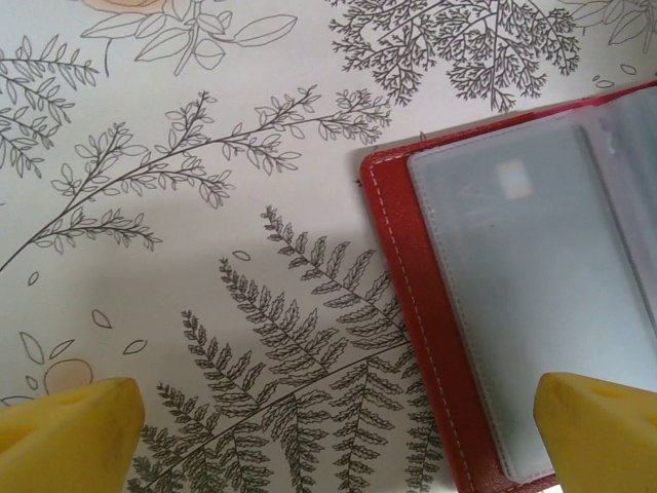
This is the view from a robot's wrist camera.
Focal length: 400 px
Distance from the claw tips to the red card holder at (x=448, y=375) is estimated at 4 cm.
